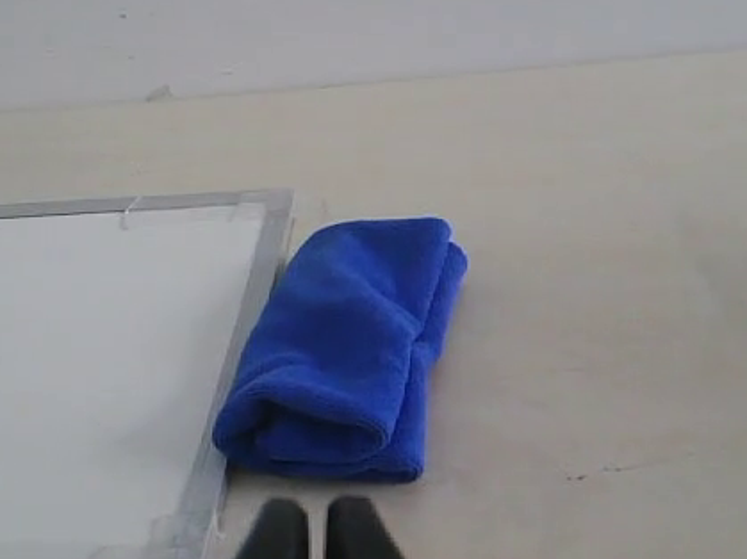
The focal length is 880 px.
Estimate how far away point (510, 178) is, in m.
0.525
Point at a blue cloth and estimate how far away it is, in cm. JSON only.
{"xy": [325, 401], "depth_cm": 33.5}
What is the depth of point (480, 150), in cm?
55.9
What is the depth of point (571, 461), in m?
0.343
